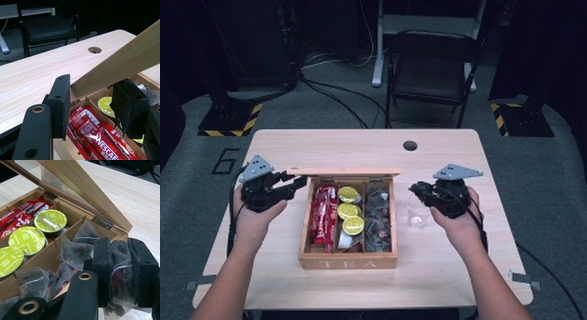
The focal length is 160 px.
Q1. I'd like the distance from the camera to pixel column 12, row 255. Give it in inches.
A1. 9.2

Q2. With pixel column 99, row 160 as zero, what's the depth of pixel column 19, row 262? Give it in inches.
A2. -60.3

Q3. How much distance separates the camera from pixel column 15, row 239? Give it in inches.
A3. 10.4

